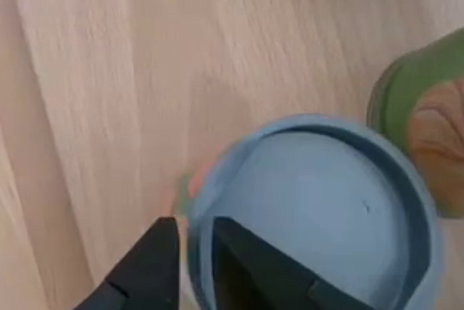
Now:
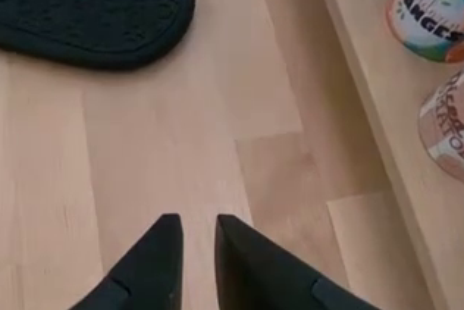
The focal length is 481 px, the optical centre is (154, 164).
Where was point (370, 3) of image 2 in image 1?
[140, 223]
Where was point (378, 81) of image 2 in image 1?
out of view
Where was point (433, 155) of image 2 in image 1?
out of view
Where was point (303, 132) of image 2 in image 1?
out of view
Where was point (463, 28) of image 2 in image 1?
out of view
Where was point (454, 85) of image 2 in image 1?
out of view
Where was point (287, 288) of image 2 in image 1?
on the gripper
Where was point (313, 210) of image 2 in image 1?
out of view
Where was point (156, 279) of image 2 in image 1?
on the gripper
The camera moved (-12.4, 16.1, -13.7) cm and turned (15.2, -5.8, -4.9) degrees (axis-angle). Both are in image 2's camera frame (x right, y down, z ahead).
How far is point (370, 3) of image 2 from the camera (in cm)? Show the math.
Match in image 1: (140, 223)
Lens distortion: small
Corrected for the turn = (140, 223) rotated by (-15.2, 5.8, 4.9) degrees = (179, 361)
Shift in y = 361 − 3 = 358 px
Pixels from centre = 361 − 164 = 197 px
Depth = (focal length × move down − pixels from centre × move ahead) / shift = (481 × 16.1 − 197 × (-13.7)) / 358 = (7744.1 − (-2698.9)) / 358 = 10443 / 358 = 29.2 cm
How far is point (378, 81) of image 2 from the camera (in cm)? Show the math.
Match in image 1: out of view, so can't triangulate
Depth ≈ 27.2 cm
